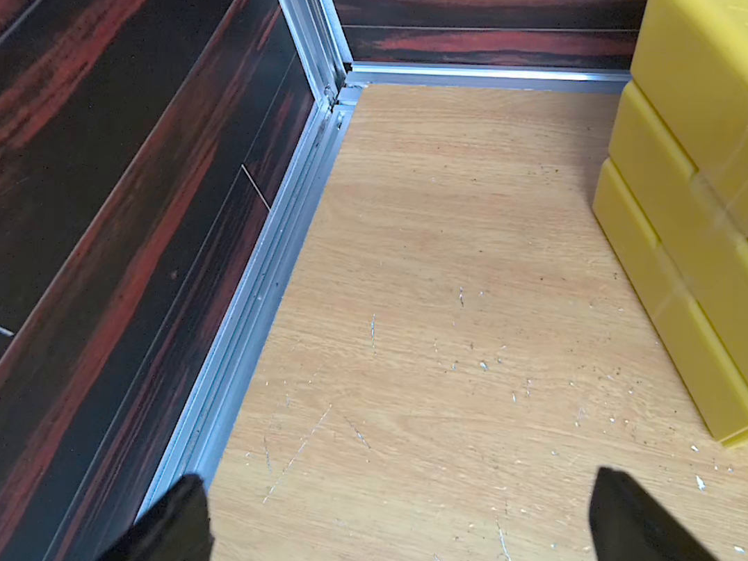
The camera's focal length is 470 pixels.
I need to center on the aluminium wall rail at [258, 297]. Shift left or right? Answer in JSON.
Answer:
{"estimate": "left"}
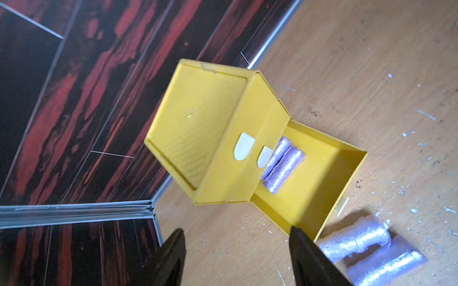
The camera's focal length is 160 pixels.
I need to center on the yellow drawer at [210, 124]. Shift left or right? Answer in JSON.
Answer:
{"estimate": "left"}
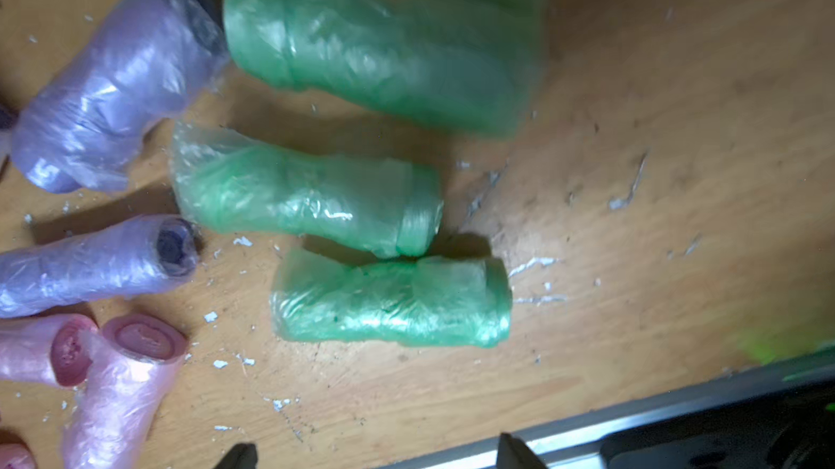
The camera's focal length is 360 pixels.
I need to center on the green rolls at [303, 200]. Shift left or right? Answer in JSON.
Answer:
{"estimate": "left"}
